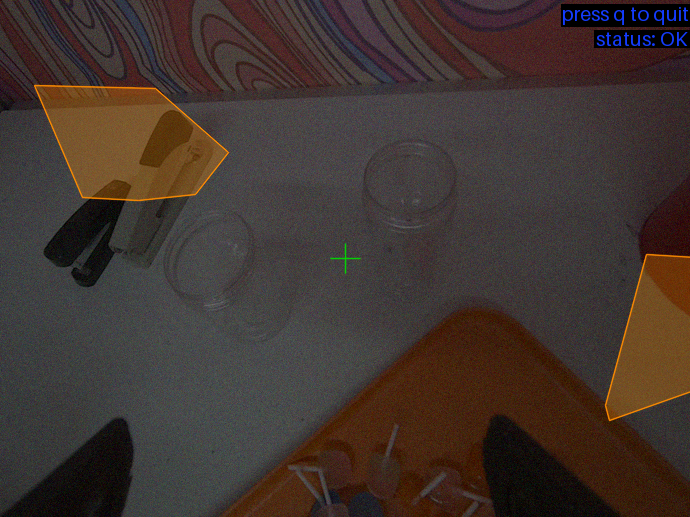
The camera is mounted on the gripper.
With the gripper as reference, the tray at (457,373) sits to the right.
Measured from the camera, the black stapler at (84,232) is 35.3 cm away.
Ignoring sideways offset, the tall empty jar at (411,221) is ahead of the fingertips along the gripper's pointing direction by 12.9 cm.
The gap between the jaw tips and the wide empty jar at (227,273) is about 15.4 cm.
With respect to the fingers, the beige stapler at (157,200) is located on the left.
